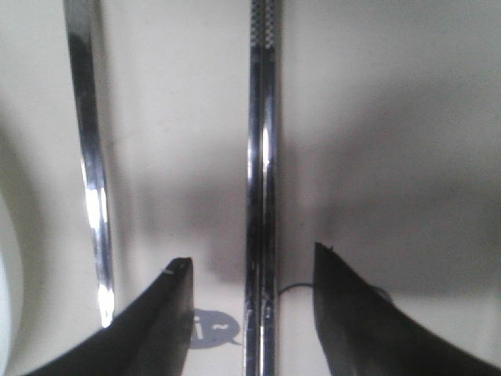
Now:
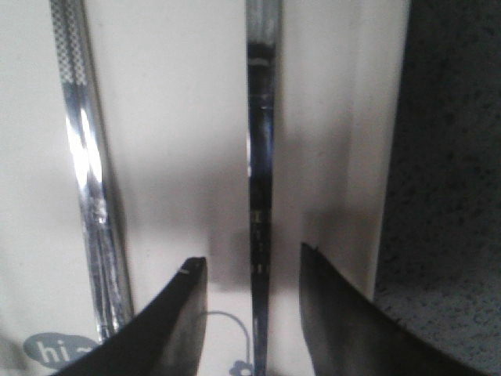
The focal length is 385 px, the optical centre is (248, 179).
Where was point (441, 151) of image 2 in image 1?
out of view
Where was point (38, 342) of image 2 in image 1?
hidden
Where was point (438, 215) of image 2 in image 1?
out of view
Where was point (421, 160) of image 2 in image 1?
out of view
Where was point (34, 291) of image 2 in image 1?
hidden
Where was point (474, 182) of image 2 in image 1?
out of view
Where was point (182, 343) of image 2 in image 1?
on the gripper
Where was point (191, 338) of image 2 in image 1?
on the gripper
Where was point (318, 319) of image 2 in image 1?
on the gripper
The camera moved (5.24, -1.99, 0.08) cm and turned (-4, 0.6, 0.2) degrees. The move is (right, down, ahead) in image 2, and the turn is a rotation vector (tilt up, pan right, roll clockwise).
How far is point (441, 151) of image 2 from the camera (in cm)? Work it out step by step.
Match in image 1: out of view, so can't triangulate
Depth ≈ 11.8 cm
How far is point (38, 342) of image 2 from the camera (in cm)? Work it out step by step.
Match in image 1: hidden, so can't triangulate
Depth ≈ 15.0 cm
